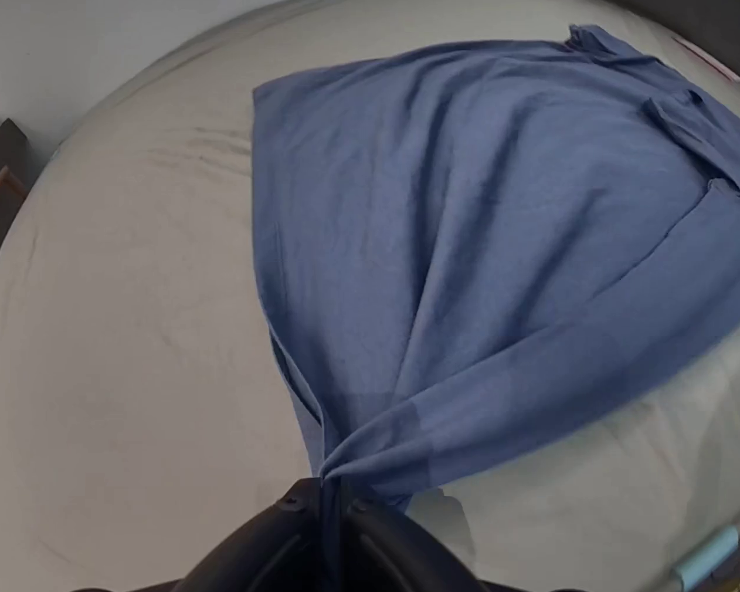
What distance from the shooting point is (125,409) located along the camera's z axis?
0.18 metres

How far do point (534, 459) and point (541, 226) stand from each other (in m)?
0.13

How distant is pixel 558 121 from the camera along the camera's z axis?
9.38 inches

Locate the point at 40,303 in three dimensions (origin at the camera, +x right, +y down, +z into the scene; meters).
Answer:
(-0.408, -0.007, 0.276)

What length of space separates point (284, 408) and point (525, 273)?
0.500 feet

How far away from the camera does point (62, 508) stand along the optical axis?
5.72 inches

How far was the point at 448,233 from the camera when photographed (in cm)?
19.3

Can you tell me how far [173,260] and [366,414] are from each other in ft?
0.68

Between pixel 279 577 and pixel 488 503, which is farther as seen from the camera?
pixel 488 503

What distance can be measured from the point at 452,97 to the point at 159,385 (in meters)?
0.34

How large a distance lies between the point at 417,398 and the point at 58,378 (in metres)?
0.32

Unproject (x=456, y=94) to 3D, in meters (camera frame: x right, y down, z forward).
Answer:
(0.086, -0.192, 0.278)

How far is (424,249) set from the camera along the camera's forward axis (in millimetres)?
199

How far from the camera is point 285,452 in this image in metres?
0.16

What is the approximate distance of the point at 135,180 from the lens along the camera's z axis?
0.35m

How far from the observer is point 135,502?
5.81 inches

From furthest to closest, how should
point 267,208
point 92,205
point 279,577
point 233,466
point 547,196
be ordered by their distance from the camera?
point 92,205 → point 267,208 → point 547,196 → point 233,466 → point 279,577

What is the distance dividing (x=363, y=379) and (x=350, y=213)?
0.12m

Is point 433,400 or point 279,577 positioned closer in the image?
point 279,577

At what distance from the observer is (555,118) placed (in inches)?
9.49

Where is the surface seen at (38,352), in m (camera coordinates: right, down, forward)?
(-0.356, 0.048, 0.234)

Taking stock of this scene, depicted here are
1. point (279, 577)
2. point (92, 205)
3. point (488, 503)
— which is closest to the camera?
point (279, 577)

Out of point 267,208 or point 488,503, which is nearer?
point 488,503
